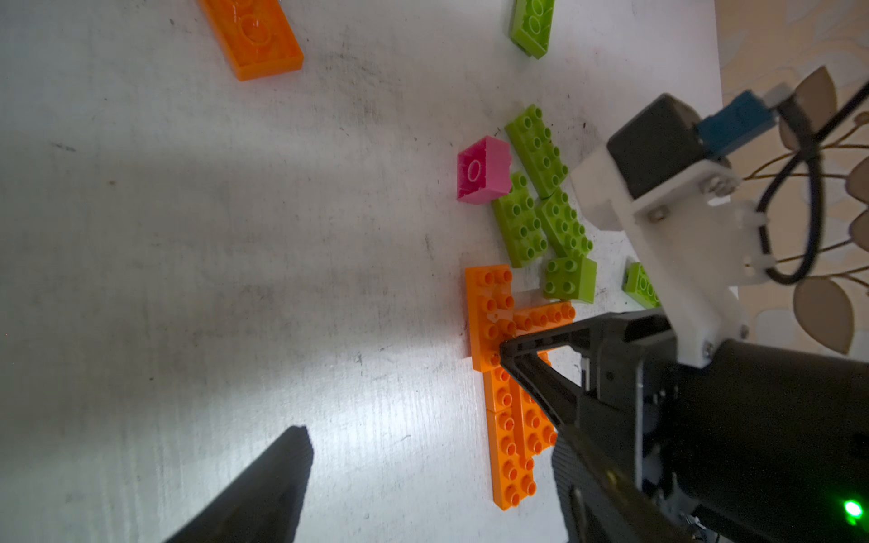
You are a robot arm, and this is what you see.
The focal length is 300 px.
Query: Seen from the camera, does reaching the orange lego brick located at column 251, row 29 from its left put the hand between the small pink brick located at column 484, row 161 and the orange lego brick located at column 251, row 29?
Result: no
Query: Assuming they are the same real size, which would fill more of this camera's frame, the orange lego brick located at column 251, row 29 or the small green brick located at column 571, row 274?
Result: the orange lego brick
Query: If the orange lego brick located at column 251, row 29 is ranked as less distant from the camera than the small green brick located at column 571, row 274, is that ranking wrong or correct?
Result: correct
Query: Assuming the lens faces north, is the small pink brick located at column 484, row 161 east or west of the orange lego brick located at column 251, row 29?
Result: east
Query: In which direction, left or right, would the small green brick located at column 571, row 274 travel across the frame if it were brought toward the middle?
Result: left
